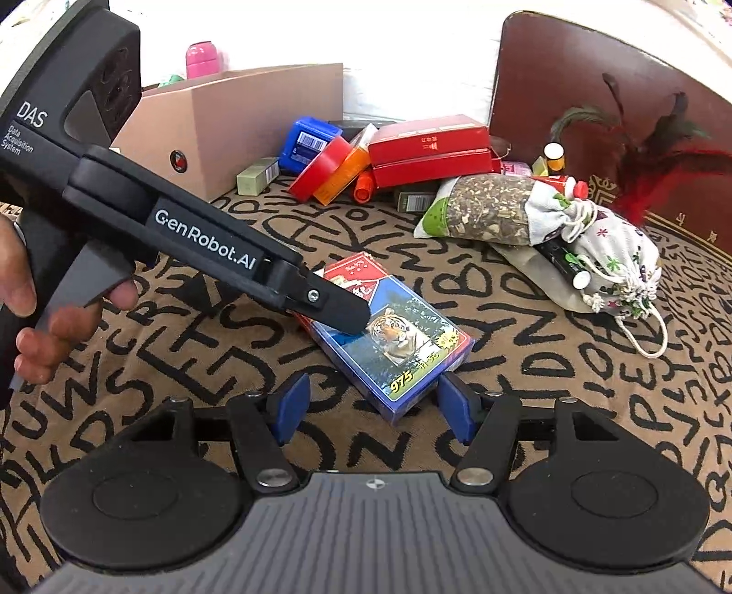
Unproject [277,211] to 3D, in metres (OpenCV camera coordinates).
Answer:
(-0.092, -0.079, 0.302)

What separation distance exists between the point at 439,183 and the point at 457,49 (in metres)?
0.26

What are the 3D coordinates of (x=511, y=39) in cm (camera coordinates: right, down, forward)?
(17.9, -34.1, 33.4)

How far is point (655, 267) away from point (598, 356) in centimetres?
8.1

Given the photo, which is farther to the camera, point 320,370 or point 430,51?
point 430,51

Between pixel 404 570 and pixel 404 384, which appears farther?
pixel 404 384

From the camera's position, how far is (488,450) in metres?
0.07

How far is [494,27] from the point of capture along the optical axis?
341 millimetres

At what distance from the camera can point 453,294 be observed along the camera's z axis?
233 mm

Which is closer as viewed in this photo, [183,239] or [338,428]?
[183,239]

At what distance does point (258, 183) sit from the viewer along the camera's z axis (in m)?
0.33

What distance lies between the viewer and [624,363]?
18.8 cm

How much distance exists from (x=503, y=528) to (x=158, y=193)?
11.0cm

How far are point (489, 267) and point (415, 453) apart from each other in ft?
0.55

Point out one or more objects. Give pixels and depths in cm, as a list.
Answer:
- cardboard container [238,124]: 30.5 cm
- feather duster [641,151]: 25.4 cm

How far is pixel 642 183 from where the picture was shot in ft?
0.85

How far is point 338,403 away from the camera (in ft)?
0.53

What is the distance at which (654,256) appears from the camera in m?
0.19
